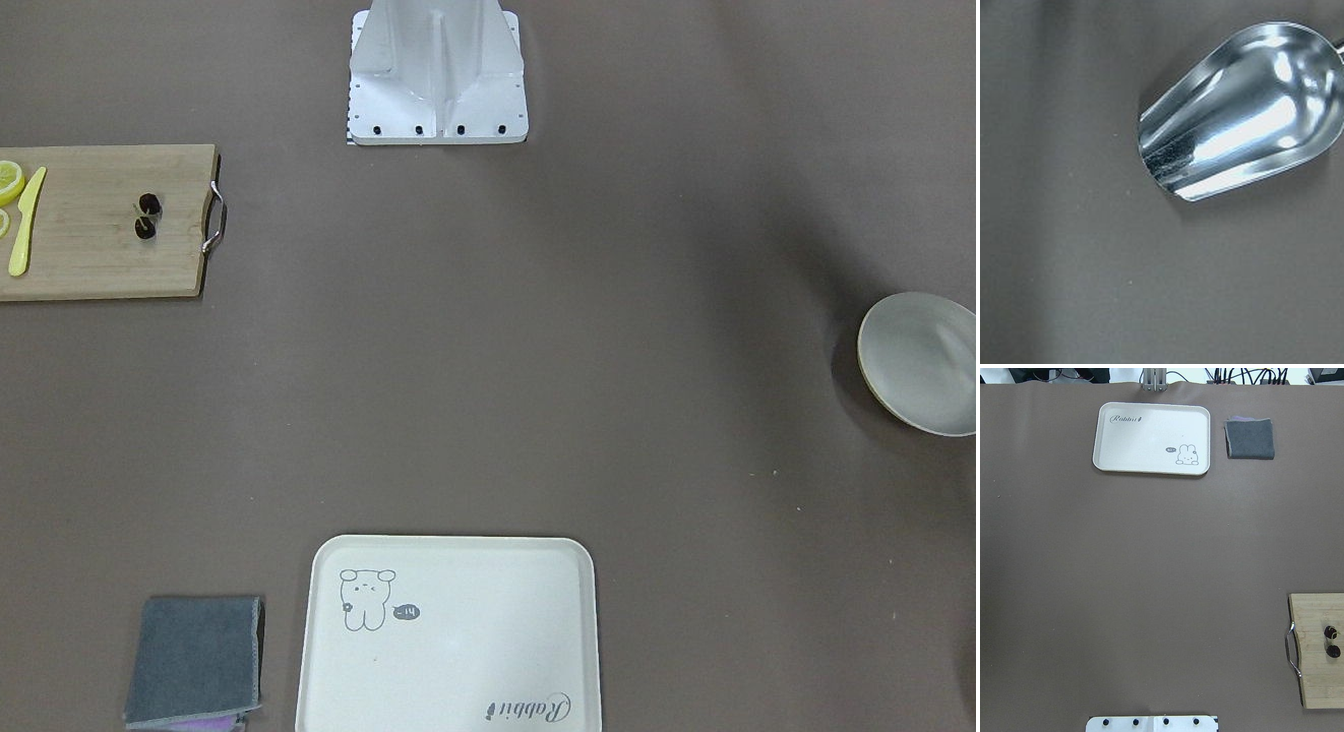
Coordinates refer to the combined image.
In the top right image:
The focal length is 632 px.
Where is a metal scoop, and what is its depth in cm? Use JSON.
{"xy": [1247, 112], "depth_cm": 43.7}
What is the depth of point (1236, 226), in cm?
45.1
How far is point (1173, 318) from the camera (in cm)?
44.4
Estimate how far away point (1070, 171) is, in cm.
46.0
